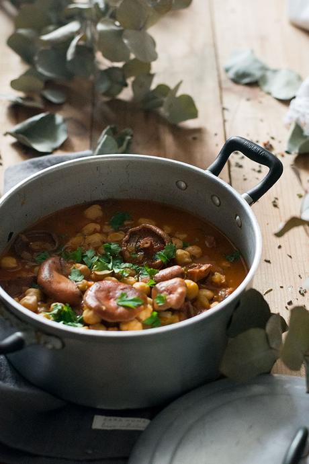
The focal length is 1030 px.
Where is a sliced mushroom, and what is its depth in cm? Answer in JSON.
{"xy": [109, 298], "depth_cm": 78.3}
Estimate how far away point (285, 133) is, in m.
1.14
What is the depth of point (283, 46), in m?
1.30
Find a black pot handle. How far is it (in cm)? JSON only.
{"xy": [254, 157], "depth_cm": 87.9}
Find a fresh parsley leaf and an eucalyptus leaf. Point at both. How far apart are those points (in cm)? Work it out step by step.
Fresh parsley leaf: pixel (129, 300), depth: about 77.7 cm
Eucalyptus leaf: pixel (41, 132), depth: about 111.3 cm
Gap in the image plane: about 19.0 cm
Depth gap = 111.3 - 77.7 = 33.6 cm
Straight-line distance = sqrt(gap in the image plane^2 + depth gap^2) = sqrt(19.0^2 + 33.6^2) = 38.6 cm
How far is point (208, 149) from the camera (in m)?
1.12
